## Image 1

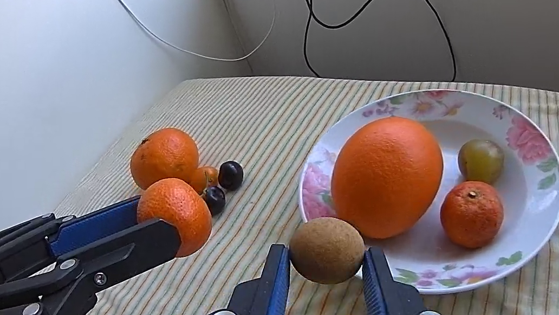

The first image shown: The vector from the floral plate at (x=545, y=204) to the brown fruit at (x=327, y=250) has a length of 14 cm.
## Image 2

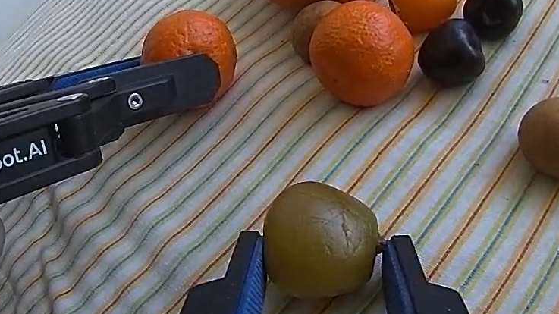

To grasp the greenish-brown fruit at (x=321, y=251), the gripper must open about 3 cm.
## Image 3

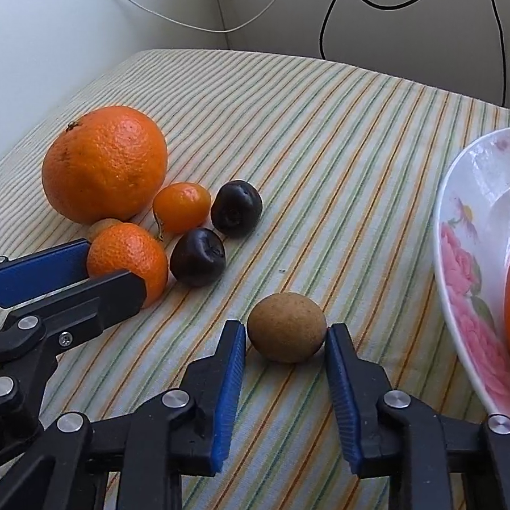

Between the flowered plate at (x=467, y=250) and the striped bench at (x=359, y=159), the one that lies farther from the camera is the striped bench.
